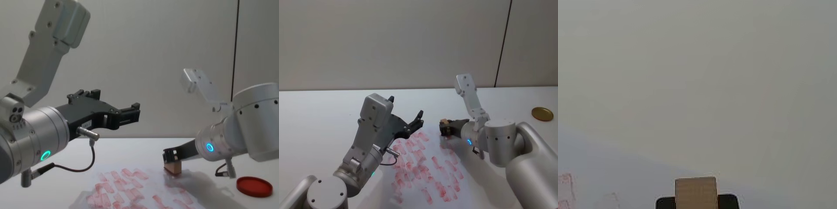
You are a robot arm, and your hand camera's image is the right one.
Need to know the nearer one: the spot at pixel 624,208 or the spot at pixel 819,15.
The spot at pixel 624,208
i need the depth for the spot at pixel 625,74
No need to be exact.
Approx. 10 in
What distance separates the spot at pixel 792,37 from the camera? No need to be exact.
Approx. 10 in
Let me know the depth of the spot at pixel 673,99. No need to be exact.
Approx. 9 in
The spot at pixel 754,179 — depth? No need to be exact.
Approx. 8 in
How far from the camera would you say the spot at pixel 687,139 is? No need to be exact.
Approx. 9 in
